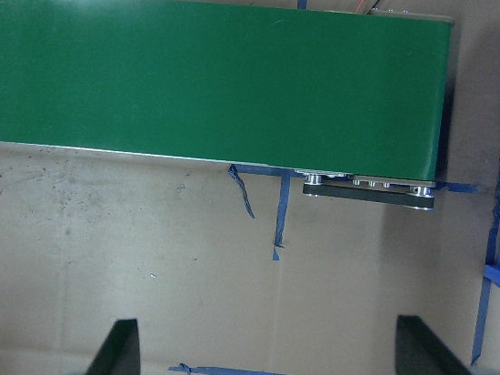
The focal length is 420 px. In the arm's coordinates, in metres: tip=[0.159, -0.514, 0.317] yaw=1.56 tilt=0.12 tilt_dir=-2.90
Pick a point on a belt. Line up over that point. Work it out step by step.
Belt: at (195, 65)
Where the gripper would land: (254, 227)
Error right in the picture ≈ -0.053 m
Error up in the picture ≈ 0.163 m
Picture right, in the arm's axes = (cos(yaw), sin(yaw)) = (cos(1.56), sin(1.56)) = (0.011, 1.000)
Picture up, in the arm's axes = (-sin(yaw), cos(yaw)) = (-1.000, 0.011)
Move = error right × picture right + error up × picture up = -0.053 × (0.011, 1.000) + 0.163 × (-1.000, 0.011) = (-0.164, -0.051) m
Goal = tip + move = (0.159, -0.514) + (-0.164, -0.051) = (-0.005, -0.565) m
Length of the move = √((-0.164)² + (-0.051)²) = 0.172 m
Already lined up (within 0.02 m)? 0.172 ≥ 0.02, so no
